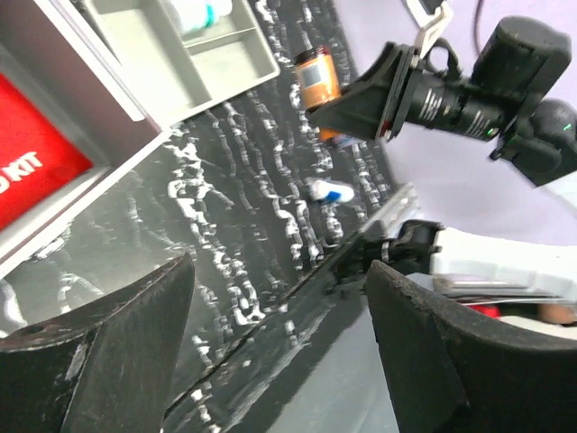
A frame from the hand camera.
Operator: Please verify whether the lens is less than 600 mm from pixel (163, 143). Return a boolean.
Robot: true
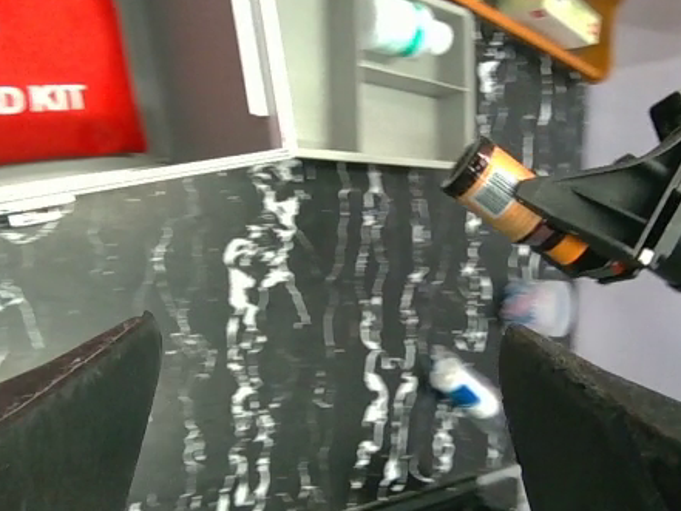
Operator: Please verify whether the lens is less than 400 mm from pixel (380, 118). Return a boolean.
Robot: false
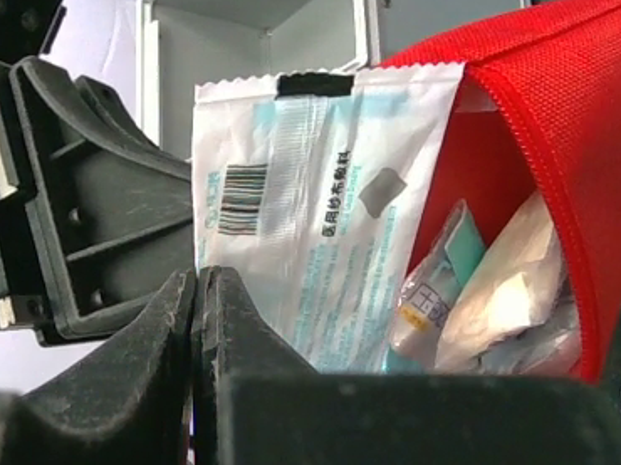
Operator: Please verify whether the lens is less than 400 mm from pixel (259, 47). Return a boolean.
Robot: false
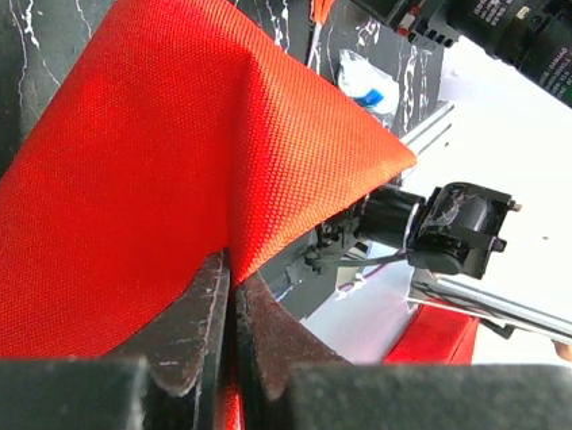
Operator: Please verify whether the lens is less than 200 mm from pixel (496, 33). Return a boolean.
Robot: false
